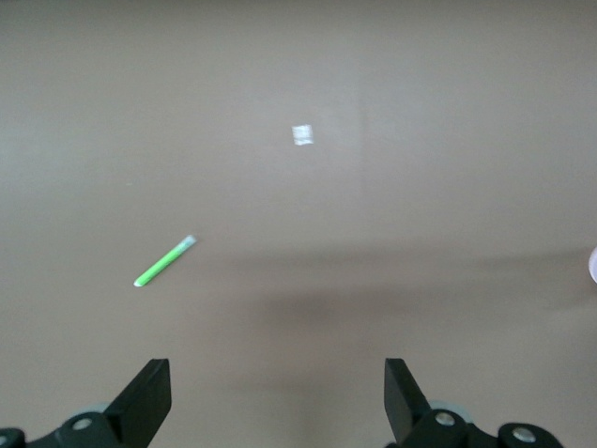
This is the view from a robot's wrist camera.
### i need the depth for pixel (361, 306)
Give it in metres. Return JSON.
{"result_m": 0.603}

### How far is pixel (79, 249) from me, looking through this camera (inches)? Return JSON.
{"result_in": 25.1}

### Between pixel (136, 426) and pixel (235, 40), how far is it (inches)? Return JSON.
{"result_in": 22.3}

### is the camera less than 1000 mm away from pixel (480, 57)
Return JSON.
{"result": true}

